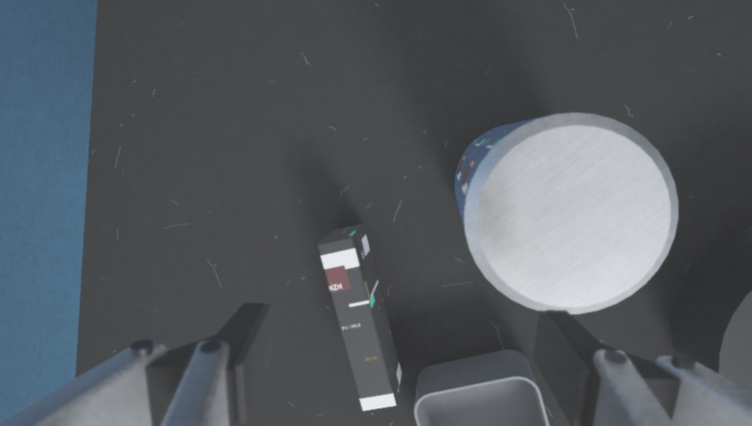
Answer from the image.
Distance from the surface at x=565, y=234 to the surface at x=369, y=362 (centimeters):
14.5
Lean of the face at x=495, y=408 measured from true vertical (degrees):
90
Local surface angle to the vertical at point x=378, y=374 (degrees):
90
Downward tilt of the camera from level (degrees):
78
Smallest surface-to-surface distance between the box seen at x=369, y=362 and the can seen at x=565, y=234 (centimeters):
5.7
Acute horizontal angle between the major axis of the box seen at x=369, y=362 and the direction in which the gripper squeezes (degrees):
74
